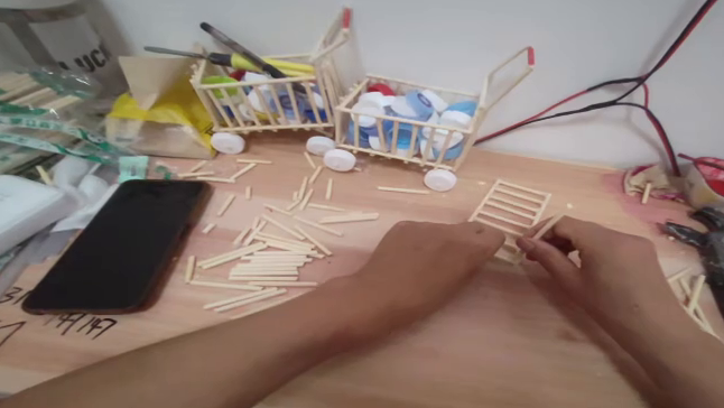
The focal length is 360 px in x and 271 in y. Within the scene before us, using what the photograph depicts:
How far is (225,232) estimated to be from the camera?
0.325m

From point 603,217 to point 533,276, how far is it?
133mm

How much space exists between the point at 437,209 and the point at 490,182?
0.083 m

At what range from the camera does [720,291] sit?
0.873ft

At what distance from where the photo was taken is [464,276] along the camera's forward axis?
233 millimetres

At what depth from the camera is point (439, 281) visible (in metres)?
0.223

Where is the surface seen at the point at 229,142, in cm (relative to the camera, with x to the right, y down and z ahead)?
(-13.4, -8.3, 39.4)

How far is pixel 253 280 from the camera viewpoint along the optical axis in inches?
11.31

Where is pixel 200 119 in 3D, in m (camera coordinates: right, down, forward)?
(-0.166, -0.116, 0.405)

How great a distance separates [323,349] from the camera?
0.673 feet

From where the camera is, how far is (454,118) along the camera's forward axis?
33.5cm

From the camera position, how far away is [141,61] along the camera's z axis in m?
0.346

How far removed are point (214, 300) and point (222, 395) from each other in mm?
106

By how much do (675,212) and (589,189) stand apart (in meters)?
0.095

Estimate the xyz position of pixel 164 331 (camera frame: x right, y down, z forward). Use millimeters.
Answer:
(-134, 116, 256)

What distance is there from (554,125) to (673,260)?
225 mm

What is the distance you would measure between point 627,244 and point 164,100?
42.5 centimetres

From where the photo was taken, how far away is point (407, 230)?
0.821 feet
